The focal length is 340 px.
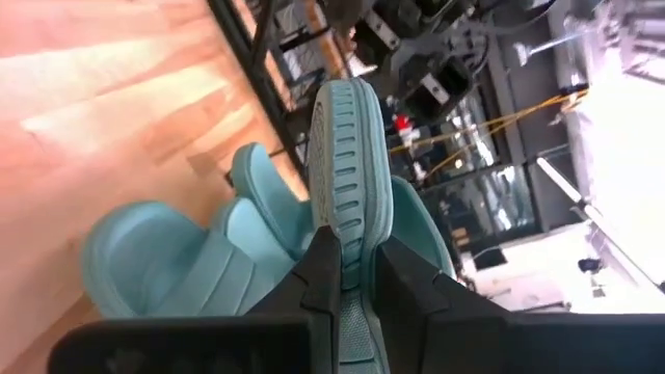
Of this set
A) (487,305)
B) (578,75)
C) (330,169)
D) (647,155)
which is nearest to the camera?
(487,305)

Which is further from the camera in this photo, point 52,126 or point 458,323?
point 52,126

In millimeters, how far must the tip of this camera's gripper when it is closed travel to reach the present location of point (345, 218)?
14

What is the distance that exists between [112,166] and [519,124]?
16.948 ft

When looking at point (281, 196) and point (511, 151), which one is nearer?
point (281, 196)

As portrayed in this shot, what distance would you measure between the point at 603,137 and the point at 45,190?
4.86 m

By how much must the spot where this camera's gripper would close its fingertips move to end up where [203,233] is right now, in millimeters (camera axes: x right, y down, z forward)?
(-122, 24, 187)

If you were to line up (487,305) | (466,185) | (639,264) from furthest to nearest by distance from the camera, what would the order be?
(466,185) → (639,264) → (487,305)

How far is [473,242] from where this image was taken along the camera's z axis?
4.43m

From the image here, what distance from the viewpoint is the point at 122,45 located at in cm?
37.4

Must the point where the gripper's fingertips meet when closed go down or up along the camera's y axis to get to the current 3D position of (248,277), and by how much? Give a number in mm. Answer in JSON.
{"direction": "down", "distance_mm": 60}

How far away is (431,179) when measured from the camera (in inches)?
201.41

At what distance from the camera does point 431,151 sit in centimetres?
490.4

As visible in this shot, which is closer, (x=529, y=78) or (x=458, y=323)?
(x=458, y=323)

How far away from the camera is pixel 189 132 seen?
1.427 ft

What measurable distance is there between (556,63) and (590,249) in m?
2.40

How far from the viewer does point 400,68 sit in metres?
0.32

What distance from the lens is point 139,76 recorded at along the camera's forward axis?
38.4 cm

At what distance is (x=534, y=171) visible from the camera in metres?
4.66

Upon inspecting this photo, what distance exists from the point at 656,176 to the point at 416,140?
250.5 cm

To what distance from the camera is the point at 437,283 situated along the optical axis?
69 millimetres

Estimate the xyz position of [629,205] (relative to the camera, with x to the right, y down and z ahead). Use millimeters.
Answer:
(3212, 224, 3603)

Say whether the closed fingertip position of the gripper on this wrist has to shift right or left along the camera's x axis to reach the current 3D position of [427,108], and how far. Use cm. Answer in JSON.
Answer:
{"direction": "right", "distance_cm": 8.2}

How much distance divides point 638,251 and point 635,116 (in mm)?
1317

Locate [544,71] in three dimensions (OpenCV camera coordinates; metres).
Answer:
(2.741, -1.447, 4.287)

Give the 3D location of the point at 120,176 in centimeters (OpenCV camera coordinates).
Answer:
(-20.0, -0.8, 32.0)

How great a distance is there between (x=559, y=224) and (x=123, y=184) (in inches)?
217.11
